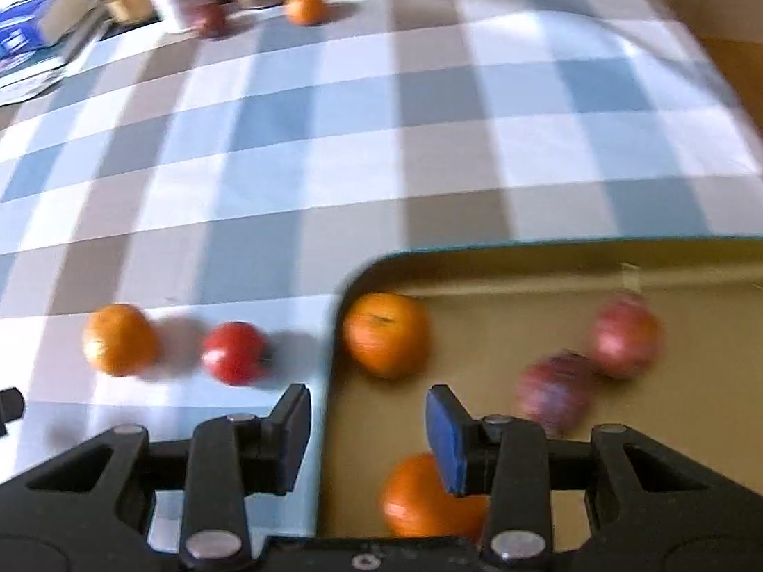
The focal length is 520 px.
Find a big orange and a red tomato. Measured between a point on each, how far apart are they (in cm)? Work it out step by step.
Big orange: at (118, 339), depth ≈ 26.2 cm
Red tomato: at (234, 352), depth ≈ 25.2 cm
Difference across the image ≈ 7.1 cm
Depth difference = 26.2 − 25.2 = 1.0 cm
Straight-line distance = √(difference across the image² + depth difference²) = √(7.1² + 1.0²) = 7.2 cm
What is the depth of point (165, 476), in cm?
8.4
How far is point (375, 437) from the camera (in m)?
0.245
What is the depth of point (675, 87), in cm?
33.7
